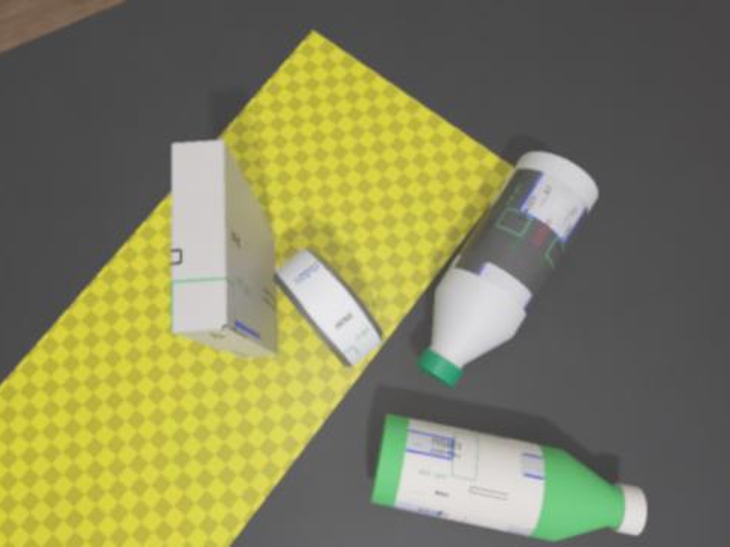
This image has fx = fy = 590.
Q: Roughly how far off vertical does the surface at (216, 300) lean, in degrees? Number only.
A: 89
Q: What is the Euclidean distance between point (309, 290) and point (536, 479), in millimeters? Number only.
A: 185
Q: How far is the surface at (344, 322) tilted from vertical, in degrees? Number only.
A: 61
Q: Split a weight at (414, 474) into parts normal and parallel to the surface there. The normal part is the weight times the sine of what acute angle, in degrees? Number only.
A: 82
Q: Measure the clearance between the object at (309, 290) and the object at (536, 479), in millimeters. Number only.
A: 40
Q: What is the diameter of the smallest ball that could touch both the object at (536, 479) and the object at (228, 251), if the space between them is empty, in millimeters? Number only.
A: 91
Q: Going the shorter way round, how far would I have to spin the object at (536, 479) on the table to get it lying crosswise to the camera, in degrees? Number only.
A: 11
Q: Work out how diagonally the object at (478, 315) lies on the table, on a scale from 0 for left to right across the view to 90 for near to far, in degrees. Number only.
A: 57
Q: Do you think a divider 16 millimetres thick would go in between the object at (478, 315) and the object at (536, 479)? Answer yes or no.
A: Yes
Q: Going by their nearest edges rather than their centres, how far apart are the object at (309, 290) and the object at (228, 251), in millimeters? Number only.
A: 4
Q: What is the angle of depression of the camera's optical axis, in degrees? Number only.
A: 78
